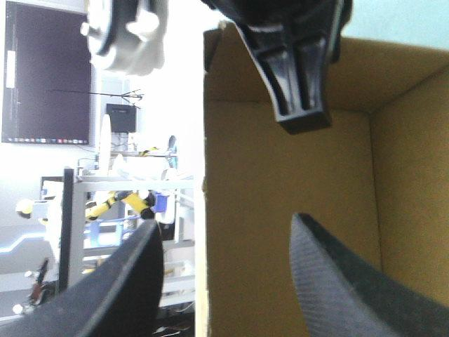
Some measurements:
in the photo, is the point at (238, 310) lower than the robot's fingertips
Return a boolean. True
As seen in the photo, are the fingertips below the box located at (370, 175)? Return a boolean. True
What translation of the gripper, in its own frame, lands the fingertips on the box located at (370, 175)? Right 13.9 cm; down 6.5 cm; forward 19.5 cm
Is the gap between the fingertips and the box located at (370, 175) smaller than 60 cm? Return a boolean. True
